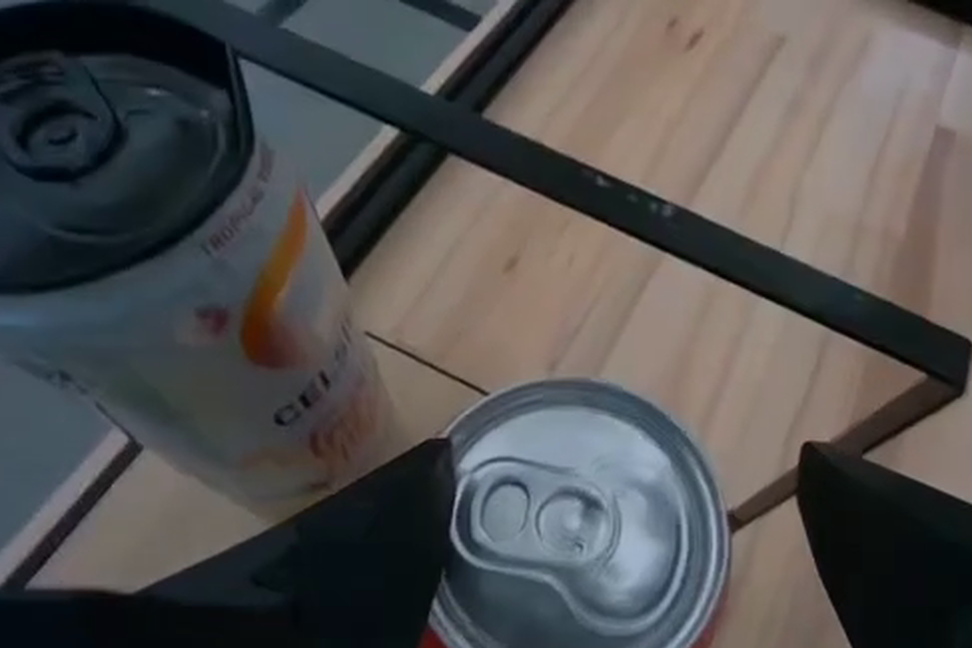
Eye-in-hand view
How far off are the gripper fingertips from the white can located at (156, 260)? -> 7.9 centimetres.
